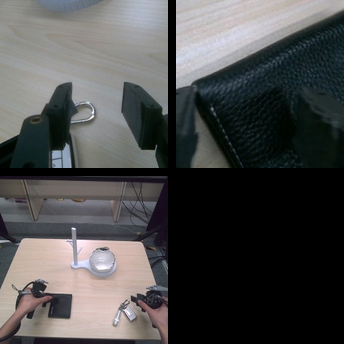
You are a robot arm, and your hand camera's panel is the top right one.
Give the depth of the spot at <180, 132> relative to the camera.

6.6 cm

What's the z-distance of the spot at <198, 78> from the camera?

11.2 cm

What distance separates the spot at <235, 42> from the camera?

12.5 cm

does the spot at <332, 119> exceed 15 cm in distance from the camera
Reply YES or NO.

NO

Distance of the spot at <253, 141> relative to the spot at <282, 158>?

1.4 cm

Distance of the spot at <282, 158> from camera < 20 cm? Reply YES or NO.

YES

